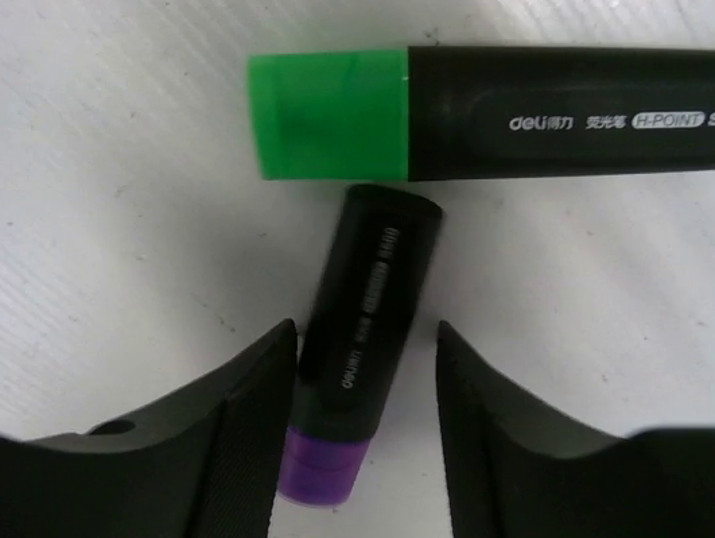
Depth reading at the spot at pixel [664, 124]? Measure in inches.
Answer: 4.0
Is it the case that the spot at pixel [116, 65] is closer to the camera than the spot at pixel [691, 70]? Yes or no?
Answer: No
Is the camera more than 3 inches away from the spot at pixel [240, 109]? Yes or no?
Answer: Yes
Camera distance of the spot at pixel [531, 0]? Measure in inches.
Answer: 4.1
